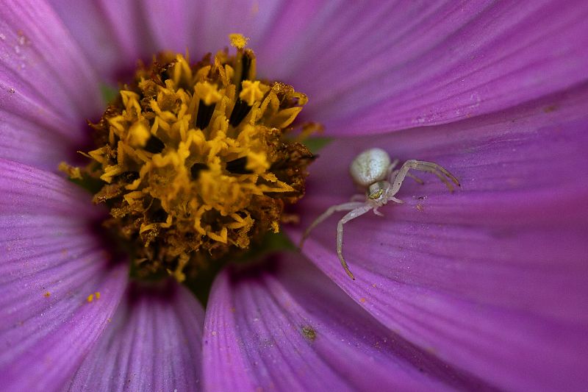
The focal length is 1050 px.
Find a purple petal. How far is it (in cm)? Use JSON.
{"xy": [148, 343], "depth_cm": 5.9}
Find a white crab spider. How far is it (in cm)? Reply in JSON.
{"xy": [376, 190], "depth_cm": 6.2}
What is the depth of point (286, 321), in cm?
6.0
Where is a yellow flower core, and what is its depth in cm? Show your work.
Position in the image: (196, 159)
Edge pixels: (88, 300), (264, 82)
Span in the image = sqrt((264 - 88)^2 + (300 - 82)^2) = 280 px
Real span ≈ 1.6 cm
Depth = focal length * real span / span in the image = 1050 * 1.6 / 280 = 6.0 cm
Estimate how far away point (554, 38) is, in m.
0.058
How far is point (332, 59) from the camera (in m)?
0.067
